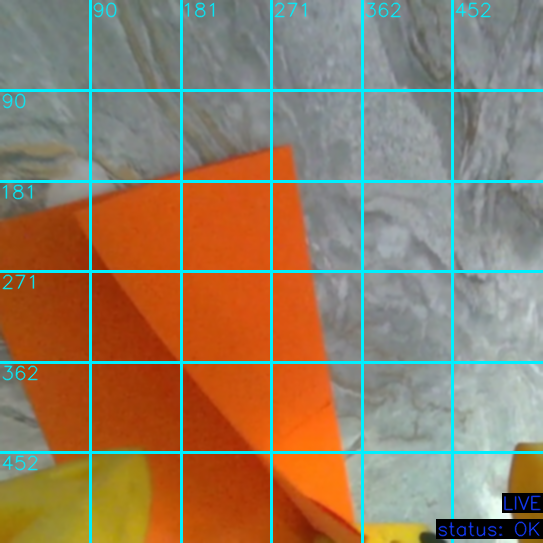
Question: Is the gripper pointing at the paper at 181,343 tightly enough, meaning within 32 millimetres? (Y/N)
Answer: N.

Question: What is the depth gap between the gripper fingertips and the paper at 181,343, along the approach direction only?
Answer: 61 millimetres.

